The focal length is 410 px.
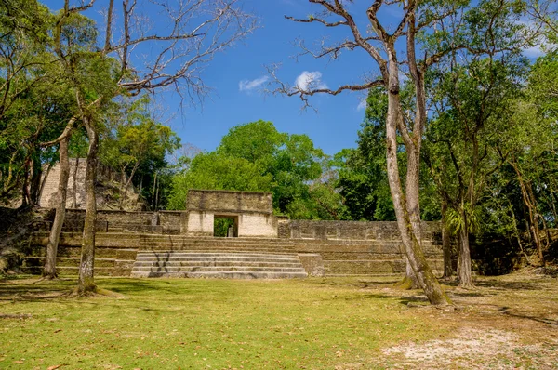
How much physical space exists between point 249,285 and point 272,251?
4670 millimetres

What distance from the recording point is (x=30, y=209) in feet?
47.4

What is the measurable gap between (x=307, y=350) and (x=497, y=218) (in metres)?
13.6

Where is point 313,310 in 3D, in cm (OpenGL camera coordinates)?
(55, -198, -654)

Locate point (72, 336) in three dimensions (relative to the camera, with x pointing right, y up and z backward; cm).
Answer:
(-219, -160, -439)

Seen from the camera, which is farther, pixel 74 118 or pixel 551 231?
pixel 551 231

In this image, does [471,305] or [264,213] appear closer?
[471,305]

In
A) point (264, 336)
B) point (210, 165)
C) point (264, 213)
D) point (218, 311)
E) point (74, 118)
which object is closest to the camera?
point (264, 336)

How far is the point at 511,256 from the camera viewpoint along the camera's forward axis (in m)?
15.7

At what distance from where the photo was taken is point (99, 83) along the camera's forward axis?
7.63 meters

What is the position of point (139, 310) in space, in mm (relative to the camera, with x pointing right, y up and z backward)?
(-2037, -1846, -6070)

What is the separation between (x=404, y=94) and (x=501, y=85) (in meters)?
2.74

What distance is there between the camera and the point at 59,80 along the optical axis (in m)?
7.87

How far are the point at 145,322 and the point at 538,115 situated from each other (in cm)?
1124

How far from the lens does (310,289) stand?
961 centimetres

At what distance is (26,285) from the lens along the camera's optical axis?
8.90 meters

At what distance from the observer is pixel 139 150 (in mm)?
29438

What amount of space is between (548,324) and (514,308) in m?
1.49

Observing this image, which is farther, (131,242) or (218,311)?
(131,242)

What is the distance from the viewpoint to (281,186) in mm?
29375

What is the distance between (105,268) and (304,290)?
642cm

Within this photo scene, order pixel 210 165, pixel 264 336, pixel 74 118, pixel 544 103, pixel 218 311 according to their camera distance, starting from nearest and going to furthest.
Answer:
pixel 264 336, pixel 218 311, pixel 74 118, pixel 544 103, pixel 210 165

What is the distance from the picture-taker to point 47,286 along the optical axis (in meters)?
8.70
